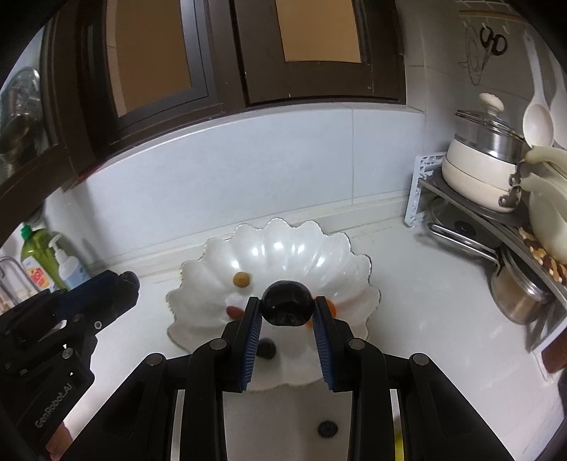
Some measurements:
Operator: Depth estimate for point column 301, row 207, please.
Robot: Point column 301, row 207 sits about 419 millimetres away.
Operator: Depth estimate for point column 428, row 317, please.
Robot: Point column 428, row 317 sits about 267 millimetres away.
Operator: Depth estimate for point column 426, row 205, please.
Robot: Point column 426, row 205 sits about 403 millimetres away.
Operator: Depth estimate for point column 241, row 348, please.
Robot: Point column 241, row 348 sits about 78 millimetres away.
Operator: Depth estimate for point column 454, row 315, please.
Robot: Point column 454, row 315 sits about 256 millimetres away.
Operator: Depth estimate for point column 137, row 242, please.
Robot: Point column 137, row 242 sits about 377 millimetres away.
